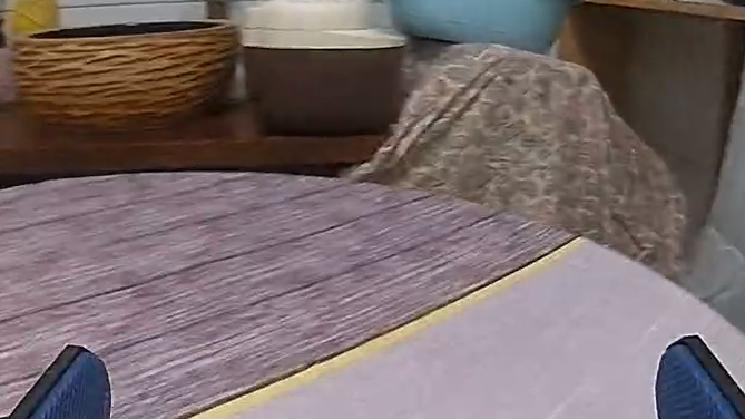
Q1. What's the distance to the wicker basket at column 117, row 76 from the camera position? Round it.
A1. Roughly 89 cm

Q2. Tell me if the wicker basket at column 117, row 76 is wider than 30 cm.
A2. No

